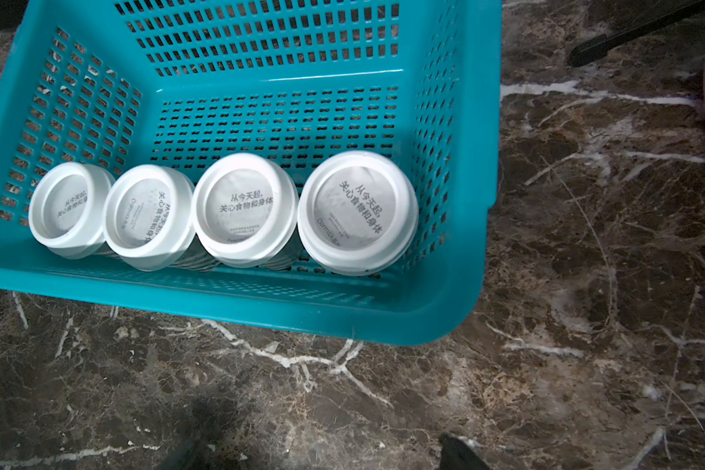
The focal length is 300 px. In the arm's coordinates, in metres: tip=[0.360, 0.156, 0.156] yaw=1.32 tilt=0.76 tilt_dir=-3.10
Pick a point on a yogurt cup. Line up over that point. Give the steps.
Yogurt cup: at (359, 201)
Where the gripper would land: (369, 398)
Gap right in the image: about 0.006 m (measured parallel to the ground, though from here the point appears left of the landing spot)
Gap up in the image: about 0.115 m
Image right, in the arm's axes = (cos(yaw), sin(yaw)) = (cos(1.32), sin(1.32)) = (0.248, 0.969)
Image up, in the arm's axes = (-sin(yaw), cos(yaw)) = (-0.969, 0.248)
Move = gap right * image right + gap up * image up = 0.006 * (0.248, 0.969) + 0.115 * (-0.969, 0.248) = (-0.110, 0.034) m
New position = tip + move = (0.360, 0.156) + (-0.110, 0.034) = (0.250, 0.190) m
Length of the move = sqrt((-0.110)^2 + 0.034^2) = 0.115 m
Lined up before moving (within 0.02 m)? 0.115 >= 0.02, so no
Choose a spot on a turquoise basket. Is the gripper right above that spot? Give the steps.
Turquoise basket: at (170, 83)
Where the gripper would land: (369, 398)
Gap right in the image: about -0.201 m
Gap up in the image: about 0.297 m
Image right, in the arm's axes = (cos(yaw), sin(yaw)) = (cos(1.32), sin(1.32)) = (0.248, 0.969)
Image up, in the arm's axes = (-sin(yaw), cos(yaw)) = (-0.969, 0.248)
Move = gap right * image right + gap up * image up = -0.201 * (0.248, 0.969) + 0.297 * (-0.969, 0.248) = (-0.338, -0.121) m
New position = tip + move = (0.360, 0.156) + (-0.338, -0.121) = (0.022, 0.035) m
Length of the move = sqrt((-0.338)^2 + (-0.121)^2) = 0.359 m
Lined up (within 0.02 m)? 0.359 >= 0.02, so no
